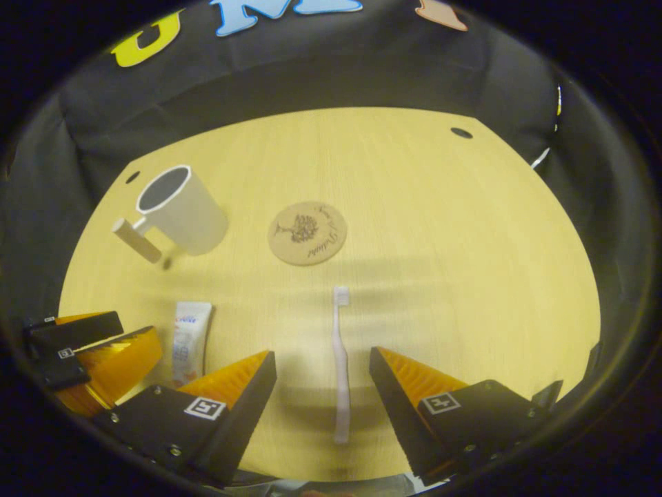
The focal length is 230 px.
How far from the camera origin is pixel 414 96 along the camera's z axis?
426 millimetres

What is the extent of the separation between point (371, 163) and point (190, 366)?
0.395 m

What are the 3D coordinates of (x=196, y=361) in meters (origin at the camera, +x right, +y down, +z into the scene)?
(-0.139, 0.134, 0.172)

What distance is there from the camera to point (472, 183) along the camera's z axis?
293mm

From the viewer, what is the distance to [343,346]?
193mm

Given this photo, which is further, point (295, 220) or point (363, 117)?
point (363, 117)

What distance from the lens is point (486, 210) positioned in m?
0.263

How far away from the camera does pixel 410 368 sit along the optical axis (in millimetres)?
112

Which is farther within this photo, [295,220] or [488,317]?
[295,220]

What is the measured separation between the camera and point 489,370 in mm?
157

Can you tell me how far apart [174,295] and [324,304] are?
7.79 inches

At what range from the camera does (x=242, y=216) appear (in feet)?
0.949

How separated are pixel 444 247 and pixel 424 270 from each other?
4.6 centimetres

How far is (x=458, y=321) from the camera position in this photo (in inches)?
7.62

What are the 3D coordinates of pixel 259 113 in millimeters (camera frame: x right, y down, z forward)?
(-185, -413, 469)

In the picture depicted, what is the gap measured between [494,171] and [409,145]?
0.572 feet

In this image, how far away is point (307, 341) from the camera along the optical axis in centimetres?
19.8

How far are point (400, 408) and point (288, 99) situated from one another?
2.122 feet

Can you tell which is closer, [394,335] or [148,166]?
[394,335]

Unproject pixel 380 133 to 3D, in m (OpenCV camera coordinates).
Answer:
(0.103, -0.262, 0.384)

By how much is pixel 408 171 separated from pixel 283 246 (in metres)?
0.231

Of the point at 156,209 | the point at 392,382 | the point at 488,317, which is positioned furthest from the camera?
the point at 488,317

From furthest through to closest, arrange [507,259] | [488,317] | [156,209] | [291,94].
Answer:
[291,94] > [507,259] > [488,317] > [156,209]
